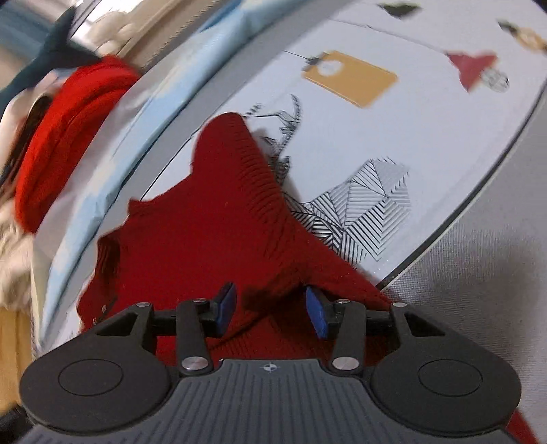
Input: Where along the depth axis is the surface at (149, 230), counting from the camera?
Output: Roughly 270 millimeters from the viewpoint.
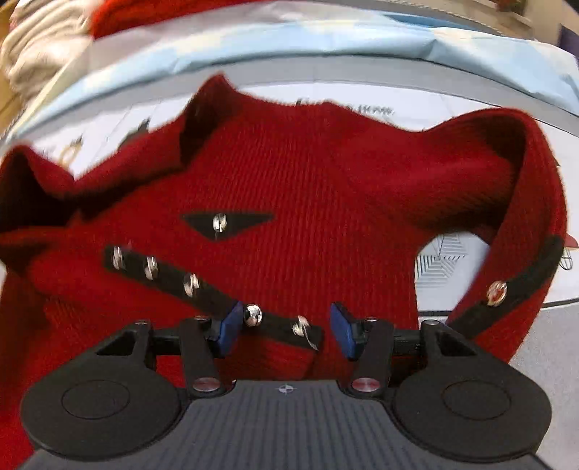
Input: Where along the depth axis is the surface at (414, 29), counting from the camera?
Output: Roughly 442 millimeters from the viewpoint.
